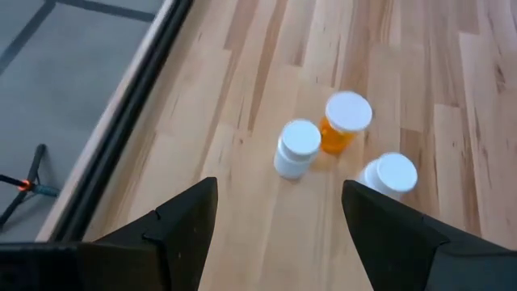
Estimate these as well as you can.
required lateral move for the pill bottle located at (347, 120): right
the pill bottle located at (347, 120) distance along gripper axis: 15.0 cm
